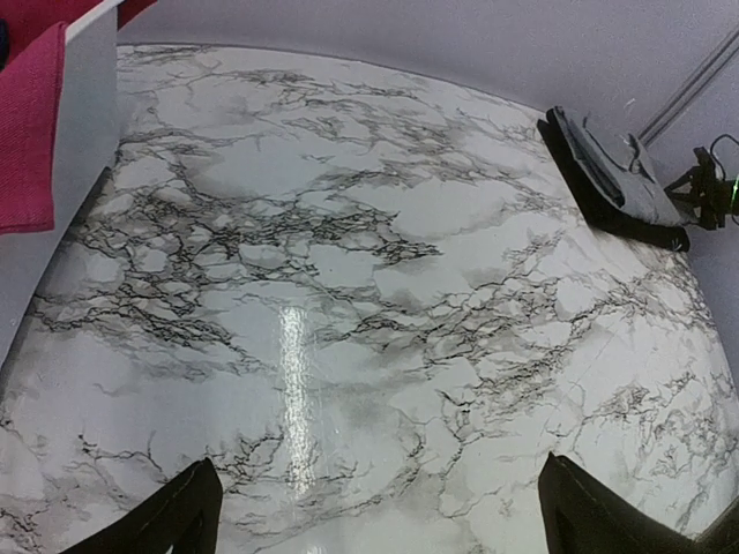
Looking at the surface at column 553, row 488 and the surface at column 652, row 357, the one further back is the surface at column 652, row 357.
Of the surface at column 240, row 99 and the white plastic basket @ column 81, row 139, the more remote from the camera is the surface at column 240, row 99.
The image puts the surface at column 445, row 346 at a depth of 320 millimeters.
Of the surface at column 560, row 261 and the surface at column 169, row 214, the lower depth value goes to the surface at column 169, row 214.
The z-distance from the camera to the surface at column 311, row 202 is 347 millimeters.
